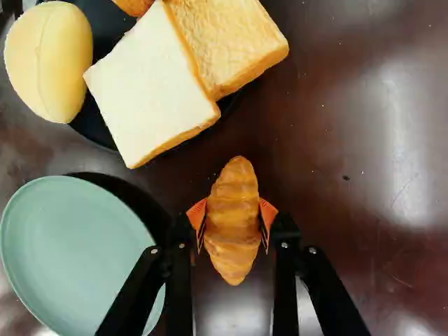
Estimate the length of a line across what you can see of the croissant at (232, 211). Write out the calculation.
Actual size: about 13.9 cm
Edges: (232, 158), (232, 285)
Apparent size = 285 - 158 = 127 px
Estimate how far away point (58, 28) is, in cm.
14.1
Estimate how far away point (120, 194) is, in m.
0.216
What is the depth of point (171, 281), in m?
0.100
